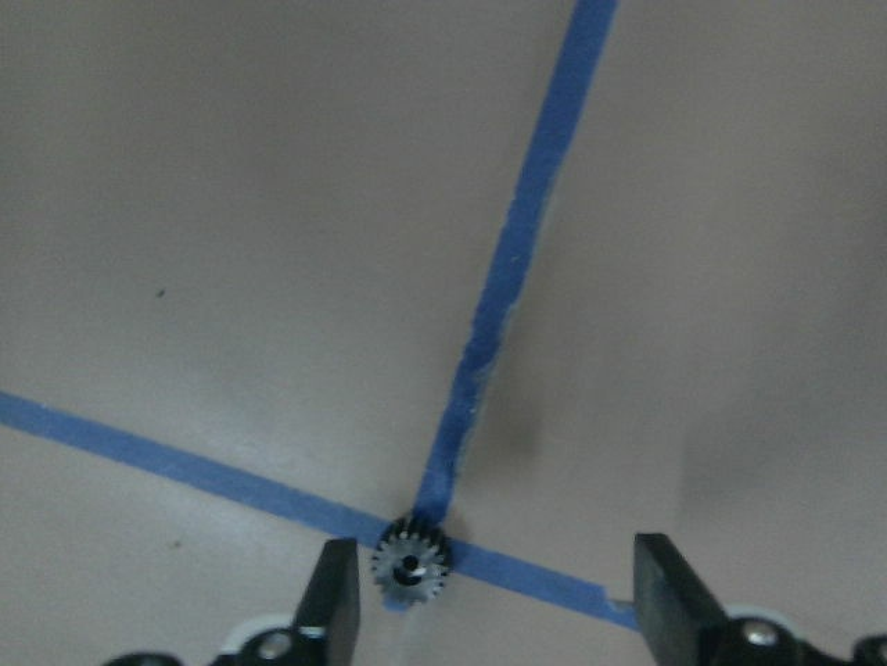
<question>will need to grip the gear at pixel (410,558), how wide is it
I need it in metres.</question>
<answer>0.021 m.</answer>
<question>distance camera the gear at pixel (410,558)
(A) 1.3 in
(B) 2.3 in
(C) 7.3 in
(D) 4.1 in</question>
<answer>C</answer>
